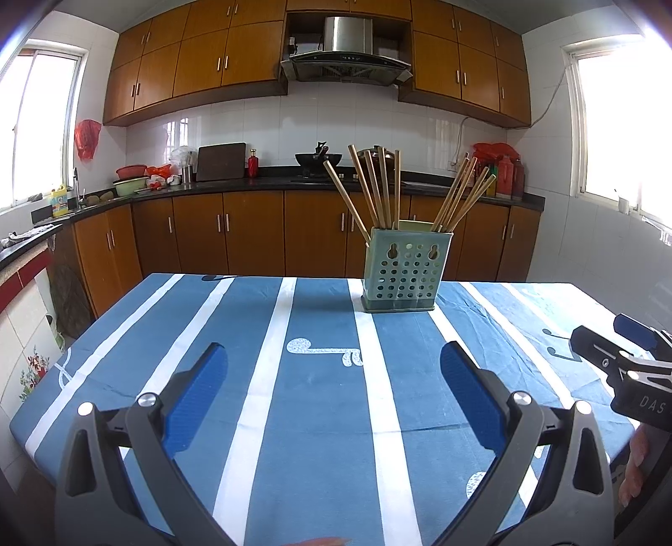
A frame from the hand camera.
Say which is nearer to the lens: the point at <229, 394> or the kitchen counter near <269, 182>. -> It looks like the point at <229, 394> is nearer.
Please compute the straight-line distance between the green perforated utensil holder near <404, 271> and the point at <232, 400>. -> 30.4 centimeters
